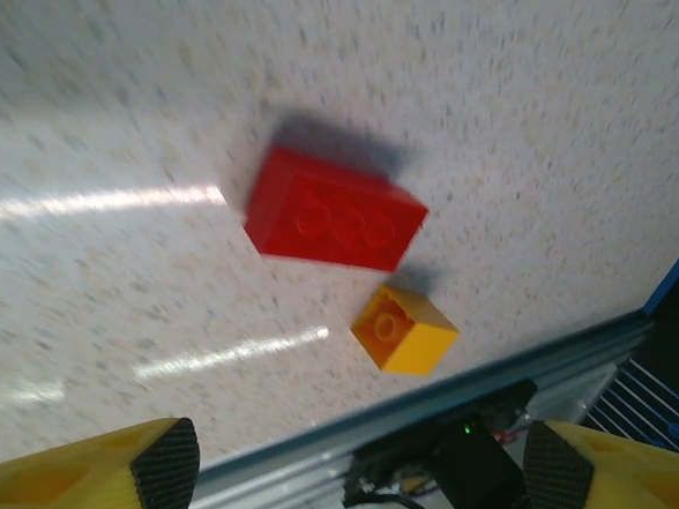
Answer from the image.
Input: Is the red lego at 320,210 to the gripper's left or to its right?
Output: Left.
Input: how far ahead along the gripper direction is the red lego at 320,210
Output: 7.8 cm.
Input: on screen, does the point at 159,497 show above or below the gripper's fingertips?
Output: Below.
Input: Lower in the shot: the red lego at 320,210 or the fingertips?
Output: The fingertips.
